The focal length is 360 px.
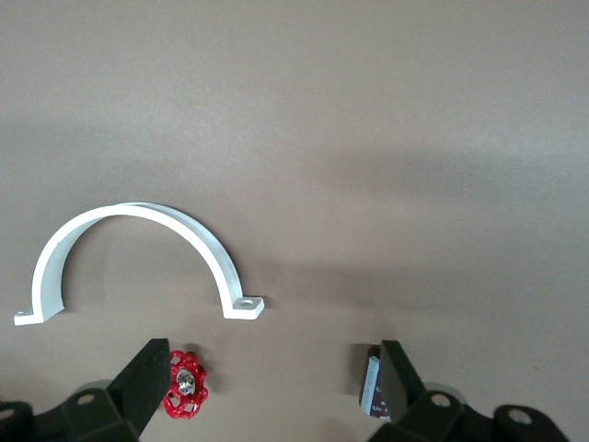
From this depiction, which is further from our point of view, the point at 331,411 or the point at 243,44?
the point at 331,411

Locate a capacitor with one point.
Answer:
(374, 390)

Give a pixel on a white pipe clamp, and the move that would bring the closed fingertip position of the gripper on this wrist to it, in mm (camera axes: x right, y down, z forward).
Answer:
[139, 210], offset (-106, -73, 97)

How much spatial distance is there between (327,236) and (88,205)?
7.60 inches

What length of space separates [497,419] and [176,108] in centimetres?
26.4

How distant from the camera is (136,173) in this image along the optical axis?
0.912 ft

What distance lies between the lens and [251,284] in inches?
11.40

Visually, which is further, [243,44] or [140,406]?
[243,44]

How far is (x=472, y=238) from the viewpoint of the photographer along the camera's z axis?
0.889ft

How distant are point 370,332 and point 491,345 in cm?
9.8

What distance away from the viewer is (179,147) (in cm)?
27.2

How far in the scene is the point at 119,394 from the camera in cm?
11.4

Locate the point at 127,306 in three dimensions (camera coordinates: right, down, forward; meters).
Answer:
(-0.144, 0.069, 0.301)

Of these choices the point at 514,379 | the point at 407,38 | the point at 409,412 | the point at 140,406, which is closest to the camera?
the point at 409,412

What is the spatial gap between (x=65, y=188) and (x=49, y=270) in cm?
6.6

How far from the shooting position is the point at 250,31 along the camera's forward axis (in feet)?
0.83

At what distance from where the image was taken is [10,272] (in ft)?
0.99

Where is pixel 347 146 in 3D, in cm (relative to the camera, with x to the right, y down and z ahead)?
(3.7, -5.8, 26.4)

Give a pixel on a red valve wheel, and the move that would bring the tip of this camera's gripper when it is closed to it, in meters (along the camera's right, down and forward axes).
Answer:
(184,385), offset (-0.077, 0.062, 0.111)

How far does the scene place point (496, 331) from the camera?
284 millimetres
